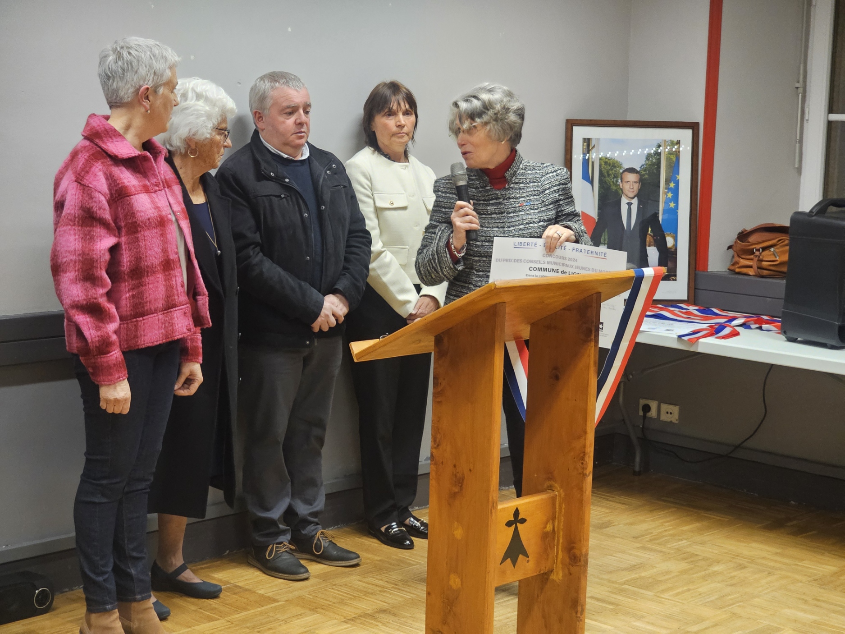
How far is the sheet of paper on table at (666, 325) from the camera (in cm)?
356.8
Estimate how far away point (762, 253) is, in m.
3.916
